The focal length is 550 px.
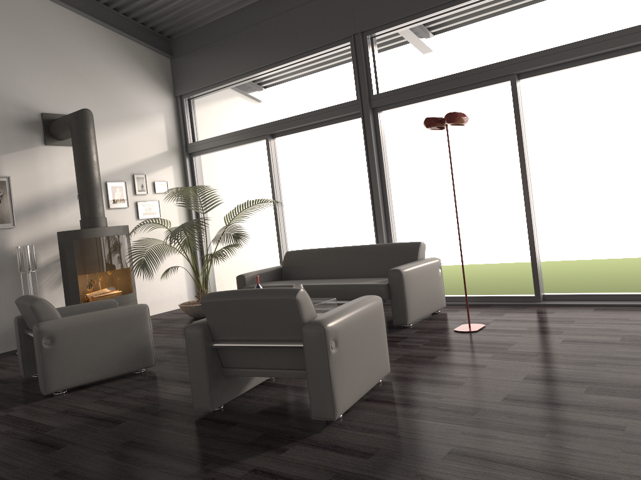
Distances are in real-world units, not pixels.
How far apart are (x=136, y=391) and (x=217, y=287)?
4616mm

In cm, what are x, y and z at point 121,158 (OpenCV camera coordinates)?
(-265, -80, 738)

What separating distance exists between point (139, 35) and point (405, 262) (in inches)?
199

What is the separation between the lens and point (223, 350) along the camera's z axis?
10.7 feet

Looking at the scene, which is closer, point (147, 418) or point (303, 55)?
point (147, 418)

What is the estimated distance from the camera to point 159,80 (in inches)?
315

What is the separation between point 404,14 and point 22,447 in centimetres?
508

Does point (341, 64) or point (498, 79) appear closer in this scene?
point (498, 79)

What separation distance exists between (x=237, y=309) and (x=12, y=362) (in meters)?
3.59

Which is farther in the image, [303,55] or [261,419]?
[303,55]

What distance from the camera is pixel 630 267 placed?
273 inches

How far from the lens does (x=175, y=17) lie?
7.59 m

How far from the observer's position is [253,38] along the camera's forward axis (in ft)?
23.4

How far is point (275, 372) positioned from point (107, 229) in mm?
3933

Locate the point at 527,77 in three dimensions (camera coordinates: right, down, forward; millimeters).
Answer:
(1977, -1353, 5300)

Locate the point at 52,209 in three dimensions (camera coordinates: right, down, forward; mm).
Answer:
(-3181, -113, 6579)

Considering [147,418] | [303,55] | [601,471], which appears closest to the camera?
[601,471]

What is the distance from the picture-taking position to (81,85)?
7.02 meters

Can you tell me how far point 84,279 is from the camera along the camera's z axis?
21.2ft

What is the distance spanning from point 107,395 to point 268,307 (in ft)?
5.51

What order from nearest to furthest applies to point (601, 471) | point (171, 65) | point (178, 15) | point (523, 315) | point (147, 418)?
point (601, 471) → point (147, 418) → point (523, 315) → point (178, 15) → point (171, 65)

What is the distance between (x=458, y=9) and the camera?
5.67 metres

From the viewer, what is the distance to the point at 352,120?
6563 millimetres
